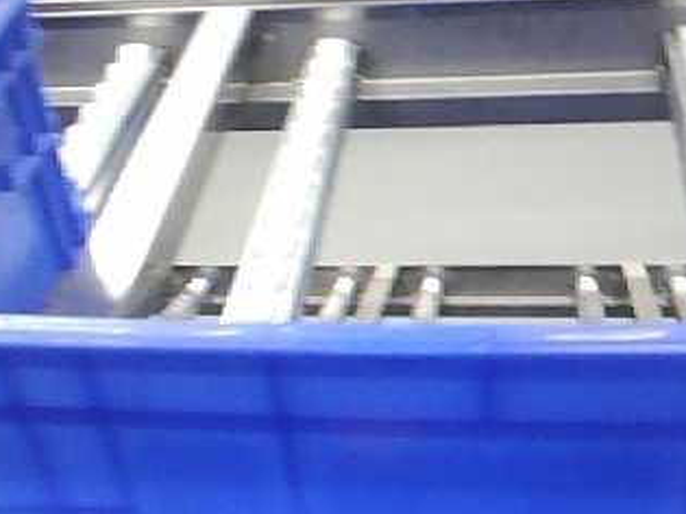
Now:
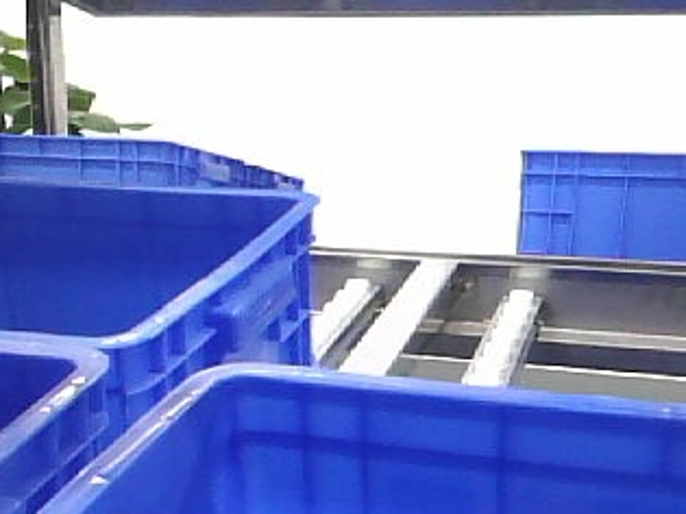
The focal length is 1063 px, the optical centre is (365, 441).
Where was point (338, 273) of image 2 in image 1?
[107, 39]
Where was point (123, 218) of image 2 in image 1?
out of view
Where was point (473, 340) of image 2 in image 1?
[283, 108]
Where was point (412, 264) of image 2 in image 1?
[198, 17]
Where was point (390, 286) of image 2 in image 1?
[176, 47]
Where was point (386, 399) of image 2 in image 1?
[112, 357]
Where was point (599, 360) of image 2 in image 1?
[433, 116]
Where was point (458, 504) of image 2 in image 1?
[238, 467]
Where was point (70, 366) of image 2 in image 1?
out of view
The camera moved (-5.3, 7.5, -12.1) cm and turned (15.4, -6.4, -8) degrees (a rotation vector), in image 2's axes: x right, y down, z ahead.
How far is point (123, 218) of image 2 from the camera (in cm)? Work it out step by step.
Match in image 1: out of view, so can't triangulate
Depth by eye ≈ 83.0 cm
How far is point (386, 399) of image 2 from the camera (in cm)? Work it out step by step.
Match in image 1: (112, 357)
Lens distortion: small
Corrected for the turn = (112, 357) rotated by (-15.4, 6.4, 8) degrees = (227, 617)
Parallax in y = 617 - 399 = 218 px
Pixels from centre = 617 - 441 = 176 px
Depth = (focal length * move down - pixels from centre * move ahead) / parallax = (1063 * 7.5 - 176 * (-12.1)) / 218 = (7972.5 - (-2129.6)) / 218 = 10102.1 / 218 = 46.3 cm
